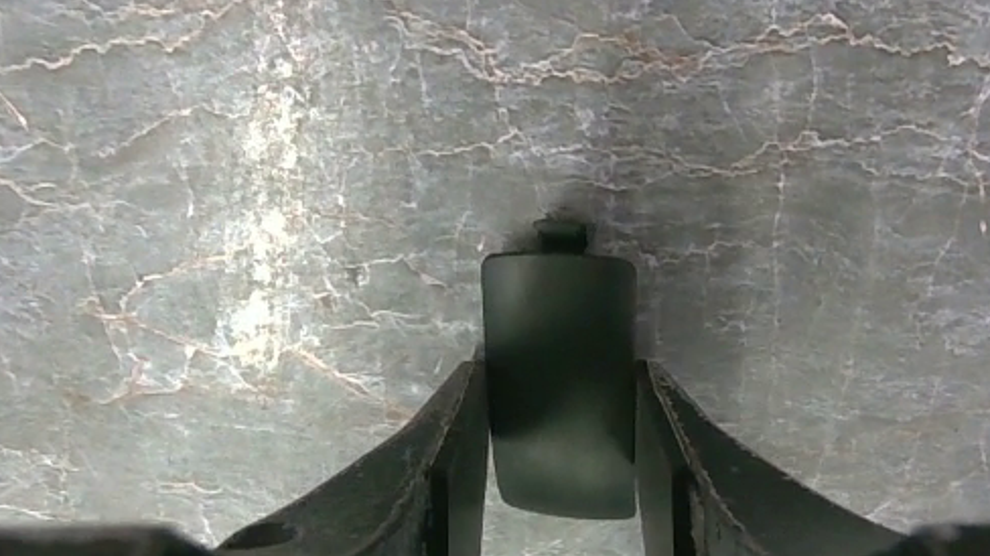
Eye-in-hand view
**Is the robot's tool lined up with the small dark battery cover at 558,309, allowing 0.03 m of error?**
Yes

